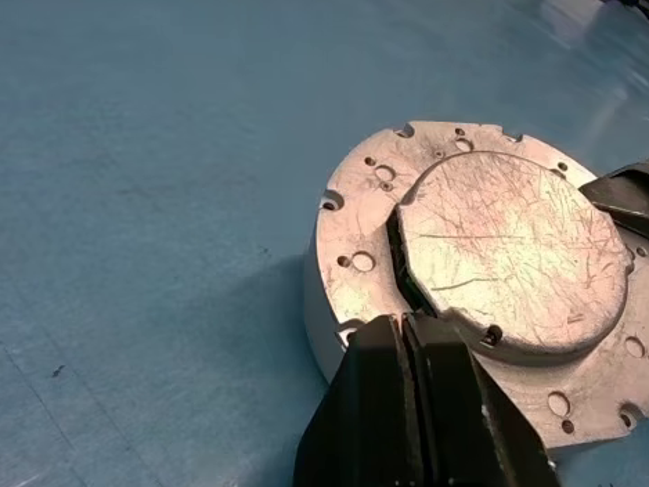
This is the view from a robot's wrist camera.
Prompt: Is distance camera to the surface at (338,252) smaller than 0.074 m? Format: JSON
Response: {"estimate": false}

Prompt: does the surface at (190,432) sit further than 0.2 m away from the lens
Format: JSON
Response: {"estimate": false}

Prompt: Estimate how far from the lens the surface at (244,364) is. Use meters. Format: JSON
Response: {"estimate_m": 0.13}

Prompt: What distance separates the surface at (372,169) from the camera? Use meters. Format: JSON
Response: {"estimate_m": 0.13}

